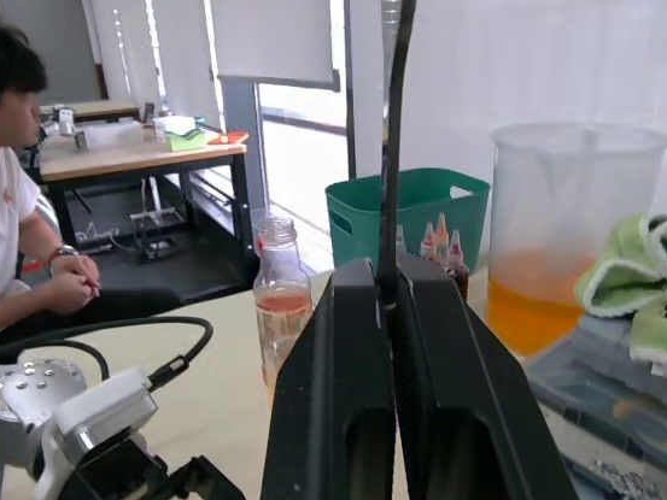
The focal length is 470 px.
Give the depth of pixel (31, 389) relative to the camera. It's about 31.6 centimetres away.
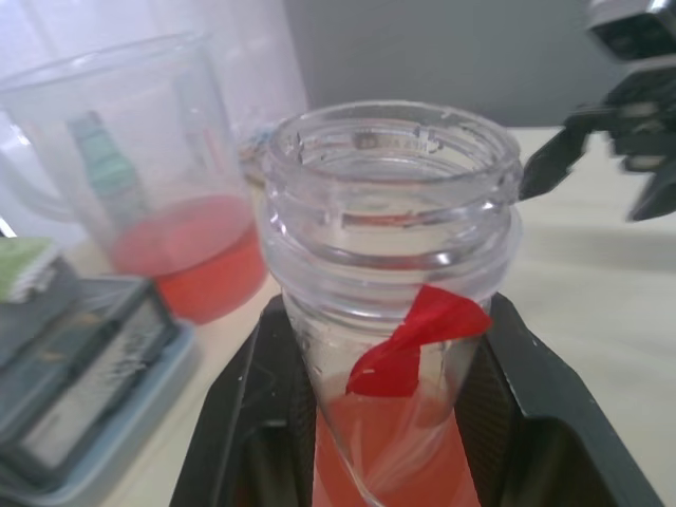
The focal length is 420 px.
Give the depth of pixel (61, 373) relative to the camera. It's about 28.9 centimetres away.
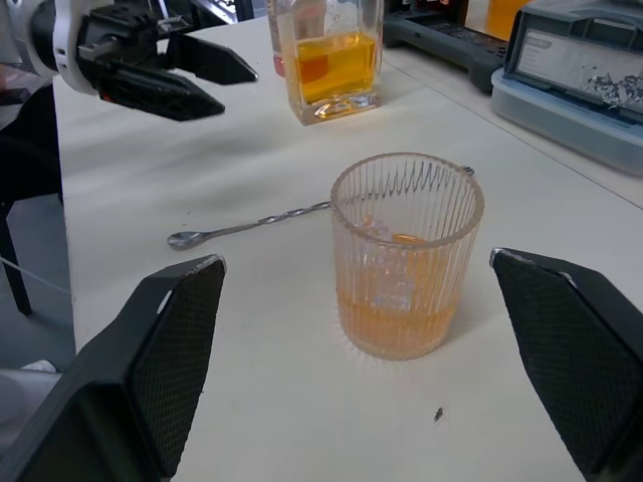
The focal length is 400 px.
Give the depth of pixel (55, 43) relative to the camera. It's about 25.7 centimetres away.
